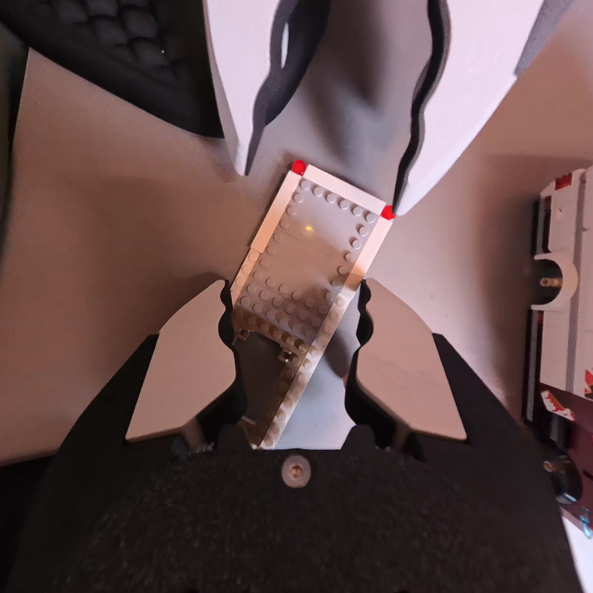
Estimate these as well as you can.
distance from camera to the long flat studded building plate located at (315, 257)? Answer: 5.6 inches
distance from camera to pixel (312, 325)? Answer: 5.5 inches
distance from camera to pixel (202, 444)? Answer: 2.6 inches
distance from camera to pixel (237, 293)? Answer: 5.7 inches
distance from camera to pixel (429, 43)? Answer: 5.7 inches
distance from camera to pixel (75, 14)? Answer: 4.8 inches
